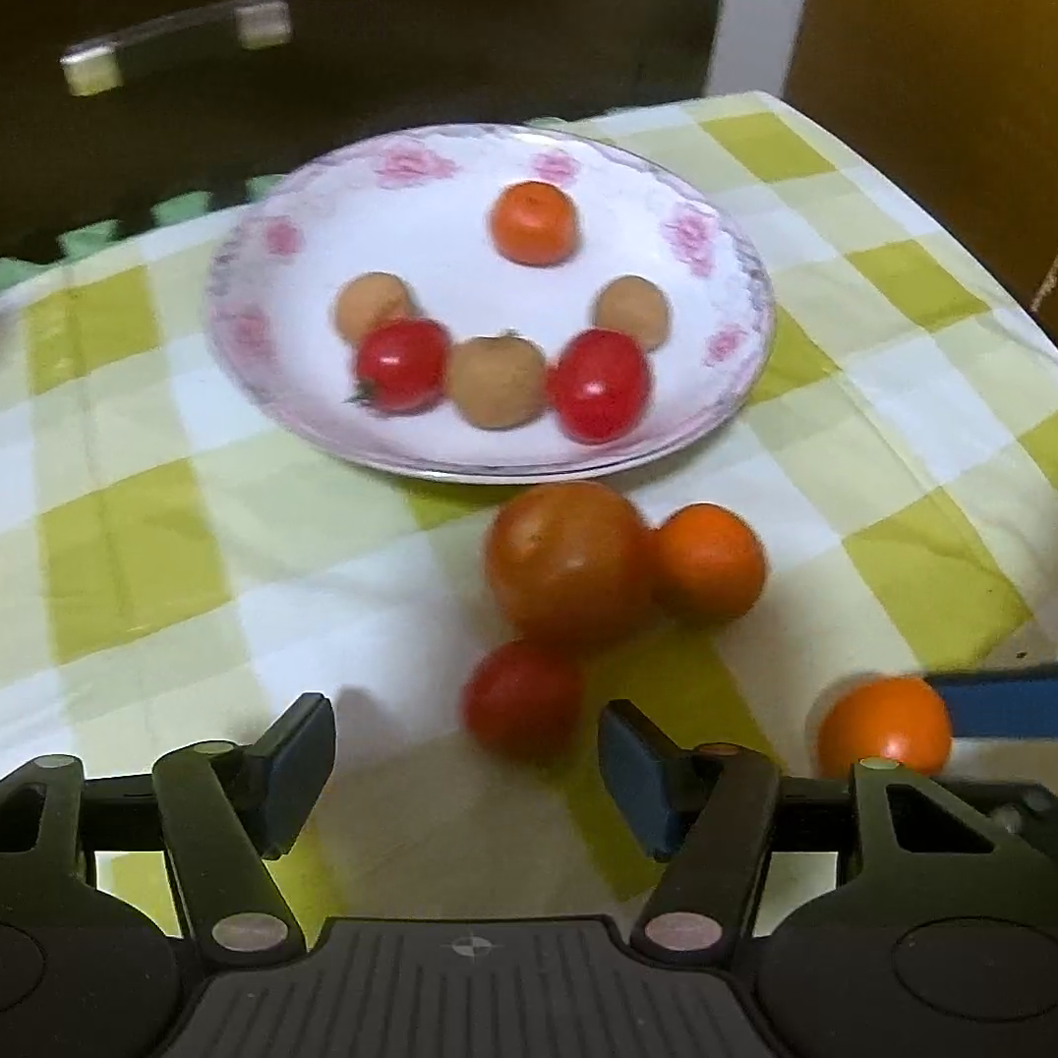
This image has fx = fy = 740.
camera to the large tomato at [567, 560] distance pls ~16.4 cm
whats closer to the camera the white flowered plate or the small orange the small orange
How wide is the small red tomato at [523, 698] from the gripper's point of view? ~2.8 cm
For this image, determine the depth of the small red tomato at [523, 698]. ~16.4 cm
